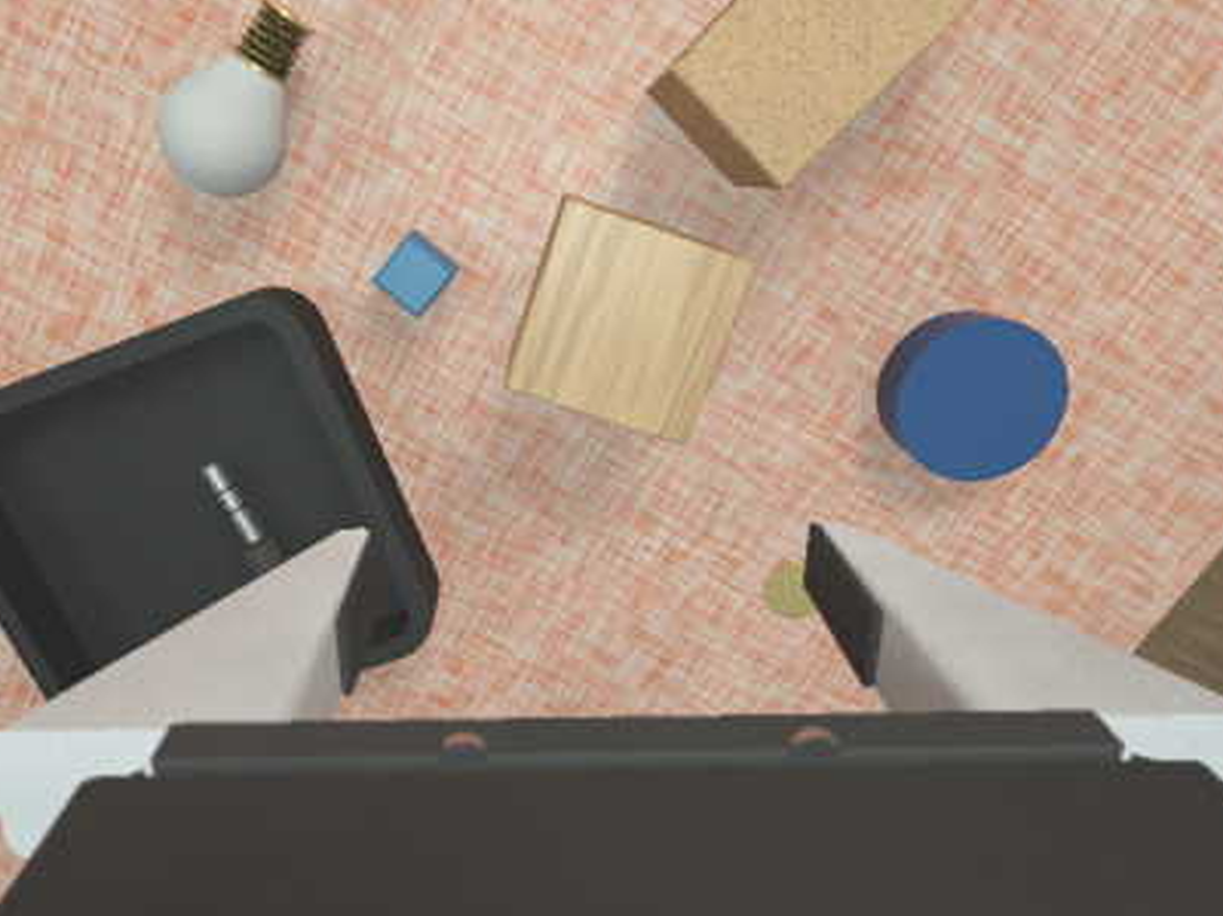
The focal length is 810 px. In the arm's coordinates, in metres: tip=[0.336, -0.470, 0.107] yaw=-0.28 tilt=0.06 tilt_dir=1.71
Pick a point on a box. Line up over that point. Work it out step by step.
Box: pixel (856, 1)
Going straight down, the gripper lands at: (571, 368)
Offset right in the image ≈ 0.062 m
Offset up in the image ≈ 0.097 m
Image right, in the arm's axes = (cos(yaw), sin(yaw)) = (cos(-0.28), sin(-0.28)) = (0.961, -0.276)
Image up, in the arm's axes = (-sin(yaw), cos(yaw)) = (0.276, 0.961)
Move = offset right × image right + offset up × image up = 0.062 × (0.961, -0.276) + 0.097 × (0.276, 0.961) = (0.086, 0.076) m
Target = tip + move = (0.336, -0.470) + (0.086, 0.076) = (0.422, -0.394) m
Distance to move = √(0.086² + 0.076²) = 0.115 m
Already lined up (within 0.02 m)? 0.115 ≥ 0.02, so no
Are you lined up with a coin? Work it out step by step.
Coin: pixel (789, 592)
Going straight down, the gripper lands at: (571, 368)
Offset right in the image ≈ 0.075 m
Offset up in the image ≈ -0.080 m
Image right, in the arm's axes = (cos(yaw), sin(yaw)) = (cos(-0.28), sin(-0.28)) = (0.961, -0.276)
Image up, in the arm's axes = (-sin(yaw), cos(yaw)) = (0.276, 0.961)
Move = offset right × image right + offset up × image up = 0.075 × (0.961, -0.276) + (-0.080) × (0.276, 0.961) = (0.050, -0.098) m
Target = tip + move = (0.336, -0.470) + (0.050, -0.098) = (0.386, -0.568) m
Distance to move = √(0.050² + (-0.098)²) = 0.110 m
Lined up (within 0.02 m)? 0.110 ≥ 0.02, so no
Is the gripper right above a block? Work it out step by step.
Block: pixel (626, 320)
Going straight down, the gripper lands at: (571, 368)
Offset right in the image ≈ 0.012 m
Offset up in the image ≈ 0.024 m
Image right, in the arm's axes = (cos(yaw), sin(yaw)) = (cos(-0.28), sin(-0.28)) = (0.961, -0.276)
Image up, in the arm's axes = (-sin(yaw), cos(yaw)) = (0.276, 0.961)
Move = offset right × image right + offset up × image up = 0.012 × (0.961, -0.276) + 0.024 × (0.276, 0.961) = (0.018, 0.020) m
Target = tip + move = (0.336, -0.470) + (0.018, 0.020) = (0.354, -0.450) m
Distance to move = √(0.018² + 0.020²) = 0.027 m
Lined up (within 0.02 m)? 0.027 ≥ 0.02, so no
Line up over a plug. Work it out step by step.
Plug: pixel (246, 525)
Going straight down, the gripper lands at: (571, 368)
Offset right in the image ≈ -0.107 m
Offset up in the image ≈ -0.049 m
Image right, in the arm's axes = (cos(yaw), sin(yaw)) = (cos(-0.28), sin(-0.28)) = (0.961, -0.276)
Image up, in the arm's axes = (-sin(yaw), cos(yaw)) = (0.276, 0.961)
Move = offset right × image right + offset up × image up = -0.107 × (0.961, -0.276) + (-0.049) × (0.276, 0.961) = (-0.116, -0.018) m
Target = tip + move = (0.336, -0.470) + (-0.116, -0.018) = (0.220, -0.488) m
Distance to move = √((-0.116)² + (-0.018)²) = 0.117 m
Already lined up (within 0.02 m)? 0.117 ≥ 0.02, so no
